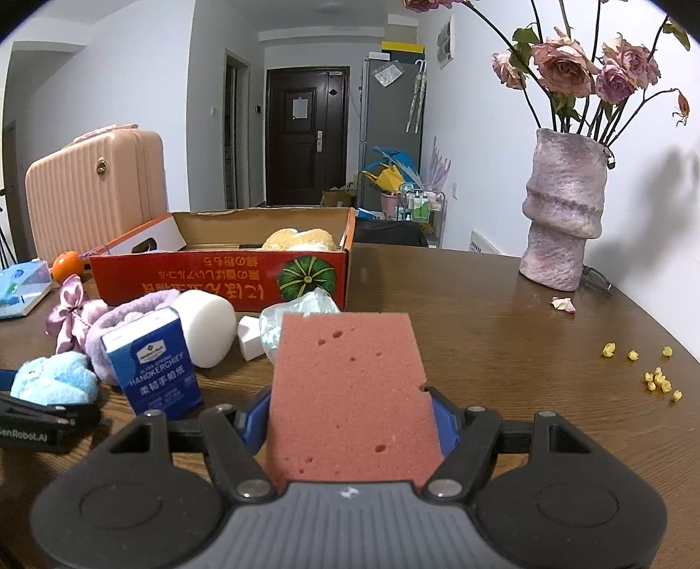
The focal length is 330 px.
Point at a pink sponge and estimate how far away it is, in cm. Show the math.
Position in the image: (350, 394)
Edges: (270, 402), (431, 397)
Apparent size = √((431 - 270)² + (402 - 397)²) = 161 px
Actual size ≈ 6.3 cm
Depth = focal length · actual size / apparent size = 330 · 6.3 / 161 = 12.9 cm
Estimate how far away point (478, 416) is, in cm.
9.0
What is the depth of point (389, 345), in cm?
14.7
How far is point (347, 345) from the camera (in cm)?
14.5
